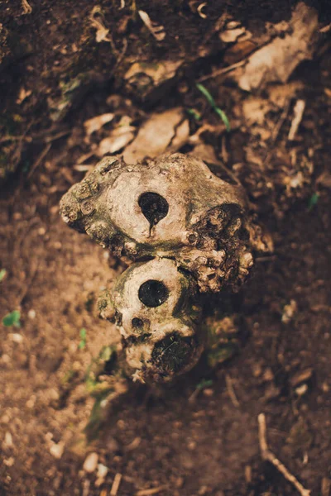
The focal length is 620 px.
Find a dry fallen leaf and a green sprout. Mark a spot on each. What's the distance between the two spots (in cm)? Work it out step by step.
Dry fallen leaf: pixel (154, 135), depth ≈ 44.0 cm
Green sprout: pixel (214, 105), depth ≈ 44.3 cm
Difference in the image plane ≈ 4.9 cm
Depth difference = 44.3 - 44.0 = 0.3 cm
Total distance = sqrt(difference in the image plane^2 + depth difference^2) = sqrt(4.9^2 + 0.3^2) = 4.9 cm
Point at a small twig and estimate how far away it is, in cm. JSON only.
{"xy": [223, 70], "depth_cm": 44.1}
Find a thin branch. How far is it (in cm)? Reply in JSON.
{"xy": [232, 391], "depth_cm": 46.8}
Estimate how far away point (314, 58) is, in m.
0.432
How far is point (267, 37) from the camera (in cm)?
42.9
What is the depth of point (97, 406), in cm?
47.4
